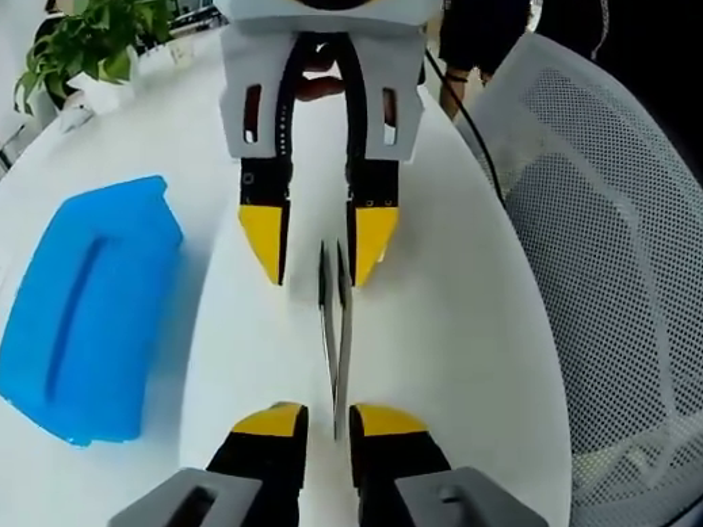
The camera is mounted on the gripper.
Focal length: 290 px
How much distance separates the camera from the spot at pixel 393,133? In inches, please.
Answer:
It's roughly 4.6in from the lens.
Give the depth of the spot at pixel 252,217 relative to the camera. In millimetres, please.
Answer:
125mm, roughly.
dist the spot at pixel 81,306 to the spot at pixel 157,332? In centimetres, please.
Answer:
roughly 8.6cm
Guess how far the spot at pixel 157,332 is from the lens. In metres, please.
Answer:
Somewhere near 0.146m.
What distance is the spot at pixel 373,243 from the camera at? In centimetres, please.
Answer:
Its depth is about 13.8cm.
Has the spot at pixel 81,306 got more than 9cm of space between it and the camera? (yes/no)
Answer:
Yes
